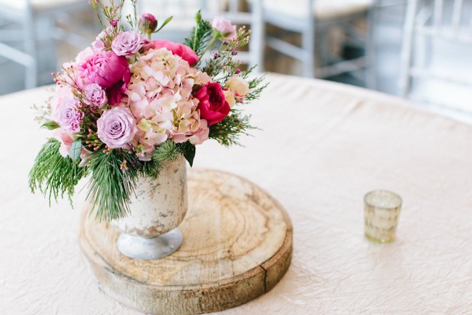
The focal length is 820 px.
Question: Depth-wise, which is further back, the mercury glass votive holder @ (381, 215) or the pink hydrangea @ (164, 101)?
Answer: mercury glass votive holder

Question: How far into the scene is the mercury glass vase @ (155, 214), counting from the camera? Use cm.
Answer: 110.6

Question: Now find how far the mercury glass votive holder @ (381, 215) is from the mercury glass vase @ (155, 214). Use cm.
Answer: 34.3

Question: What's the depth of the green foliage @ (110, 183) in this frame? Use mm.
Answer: 1015

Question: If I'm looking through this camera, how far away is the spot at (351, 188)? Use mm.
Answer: 1369

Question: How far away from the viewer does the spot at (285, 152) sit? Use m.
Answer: 1.482

